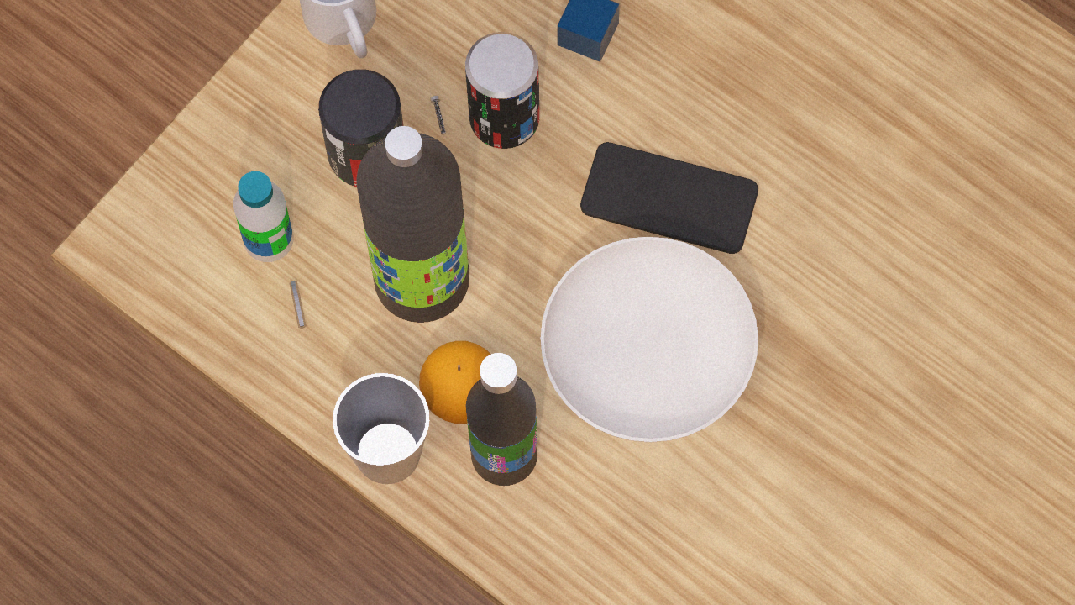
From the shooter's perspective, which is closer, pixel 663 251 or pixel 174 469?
pixel 663 251

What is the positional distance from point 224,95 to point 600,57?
0.356m

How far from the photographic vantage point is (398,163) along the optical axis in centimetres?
240.3

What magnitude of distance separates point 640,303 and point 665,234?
72 mm

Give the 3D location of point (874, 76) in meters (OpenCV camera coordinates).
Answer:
(0.318, -0.212, 2.756)

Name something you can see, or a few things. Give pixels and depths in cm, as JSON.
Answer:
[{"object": "bolt", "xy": [440, 121], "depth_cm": 273.8}, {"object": "cube", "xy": [588, 27], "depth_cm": 272.8}]

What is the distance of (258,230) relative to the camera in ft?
8.608

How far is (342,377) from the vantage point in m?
2.658

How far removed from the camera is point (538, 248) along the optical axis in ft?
8.856

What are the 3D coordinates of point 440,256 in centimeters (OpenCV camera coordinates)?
(-8.4, -4.0, 253.9)

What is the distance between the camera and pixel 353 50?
108.03 inches

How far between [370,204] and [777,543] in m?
0.482

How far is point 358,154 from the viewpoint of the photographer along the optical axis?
2643 millimetres

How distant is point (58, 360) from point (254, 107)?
89.0cm

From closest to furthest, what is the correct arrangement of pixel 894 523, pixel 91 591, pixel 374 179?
pixel 374 179
pixel 894 523
pixel 91 591

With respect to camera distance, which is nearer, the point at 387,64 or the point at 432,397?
the point at 432,397

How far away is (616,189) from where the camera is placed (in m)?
2.710

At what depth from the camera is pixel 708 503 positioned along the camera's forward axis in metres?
2.612
